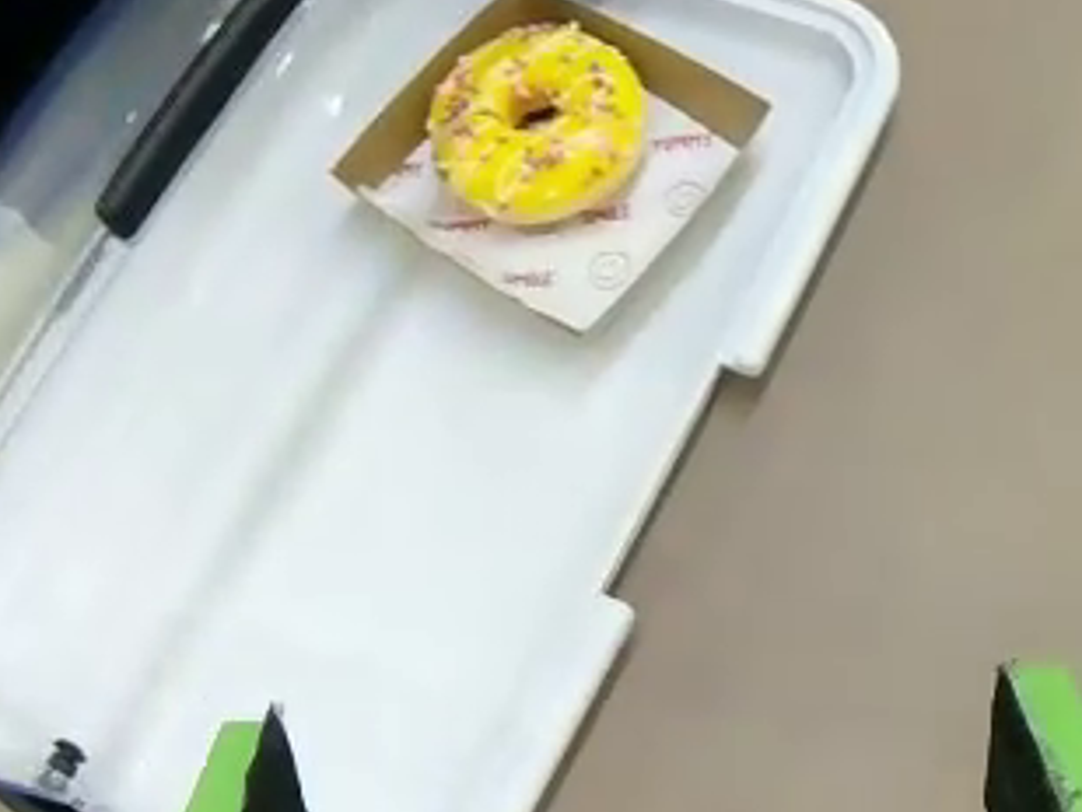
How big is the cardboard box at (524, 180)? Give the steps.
Real span ≈ 12.9 cm
Opposite edges: (466, 271), (626, 24)
Span in the image = sqrt((626 - 466)^2 + (271 - 24)^2) = 294 px
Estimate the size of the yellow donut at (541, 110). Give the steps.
Real span ≈ 9.1 cm
Opposite edges: (440, 161), (643, 85)
Span in the image = sqrt((643 - 440)^2 + (161 - 85)^2) = 217 px
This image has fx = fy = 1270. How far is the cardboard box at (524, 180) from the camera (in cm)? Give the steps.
Depth = focal length * real span / span in the image = 1270 * 12.9 / 294 = 55.7 cm
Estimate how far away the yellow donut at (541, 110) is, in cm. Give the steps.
Depth = focal length * real span / span in the image = 1270 * 9.1 / 217 = 53.3 cm
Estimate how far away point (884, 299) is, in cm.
50.0
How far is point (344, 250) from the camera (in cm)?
54.4
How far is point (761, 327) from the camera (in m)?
0.47
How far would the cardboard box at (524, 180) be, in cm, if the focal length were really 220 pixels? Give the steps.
Depth = focal length * real span / span in the image = 220 * 12.9 / 294 = 9.7 cm
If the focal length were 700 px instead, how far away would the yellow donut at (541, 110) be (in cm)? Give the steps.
Depth = focal length * real span / span in the image = 700 * 9.1 / 217 = 29.4 cm
